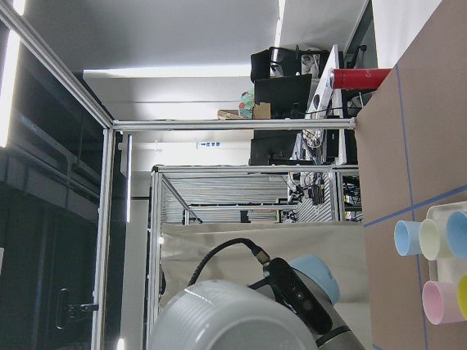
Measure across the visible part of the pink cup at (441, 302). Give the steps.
Physical size ≈ 7.1 cm
Opposite edges: (437, 281), (445, 323)
Size in pixels = sqrt((445 - 437)^2 + (323 - 281)^2) = 43 px
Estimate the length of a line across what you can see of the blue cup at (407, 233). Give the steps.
Physical size ≈ 7.0 cm
Opposite edges: (407, 221), (407, 255)
Size in pixels = 255 - 221 = 34 px
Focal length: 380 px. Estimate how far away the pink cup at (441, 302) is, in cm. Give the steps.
Distance = focal length * physical size / size in pixels = 380 * 7.1 / 43 = 62.7 cm
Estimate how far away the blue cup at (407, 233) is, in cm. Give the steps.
Distance = focal length * physical size / size in pixels = 380 * 7.0 / 34 = 78.2 cm
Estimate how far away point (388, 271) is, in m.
1.108
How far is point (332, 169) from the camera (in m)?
2.014
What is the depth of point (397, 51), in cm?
125.4
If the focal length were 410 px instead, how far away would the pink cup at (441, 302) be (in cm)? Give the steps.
Distance = focal length * physical size / size in pixels = 410 * 7.1 / 43 = 67.7 cm
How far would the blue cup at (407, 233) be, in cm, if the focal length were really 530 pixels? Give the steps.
Distance = focal length * physical size / size in pixels = 530 * 7.0 / 34 = 109.1 cm
